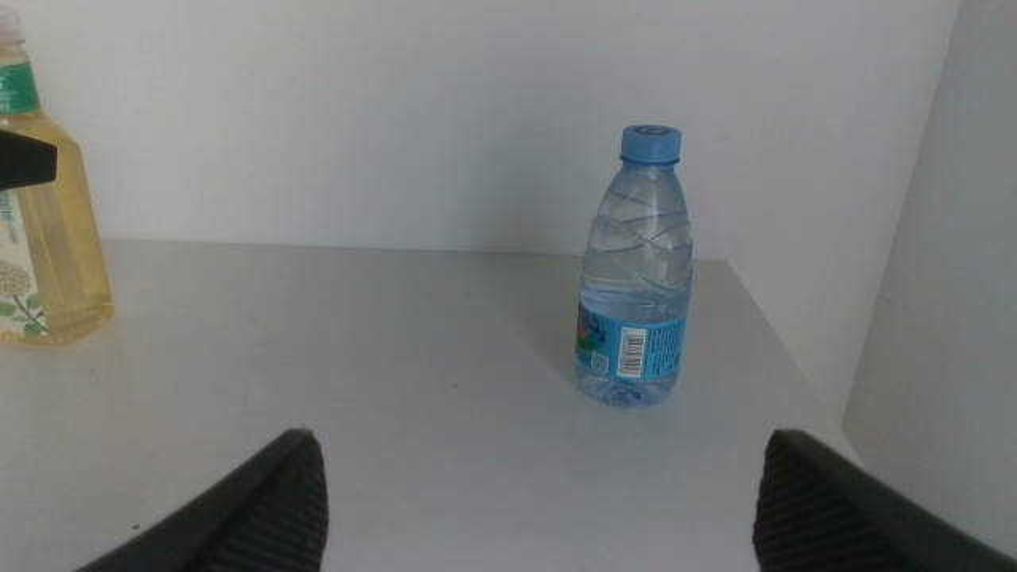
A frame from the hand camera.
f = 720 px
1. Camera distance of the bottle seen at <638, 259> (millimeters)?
404 mm
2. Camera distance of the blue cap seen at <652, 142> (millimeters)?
382 mm
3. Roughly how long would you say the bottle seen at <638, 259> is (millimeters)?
168 mm
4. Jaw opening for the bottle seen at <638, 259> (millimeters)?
62 mm
